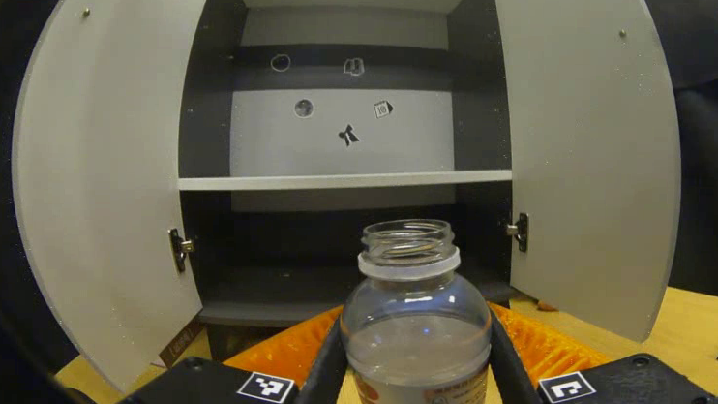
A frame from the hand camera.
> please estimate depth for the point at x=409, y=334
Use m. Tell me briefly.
Roughly 0.099 m from the viewpoint.
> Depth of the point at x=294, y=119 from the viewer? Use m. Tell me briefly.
Roughly 0.615 m.
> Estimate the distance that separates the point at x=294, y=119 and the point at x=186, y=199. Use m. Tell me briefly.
Best guess: 0.322 m.
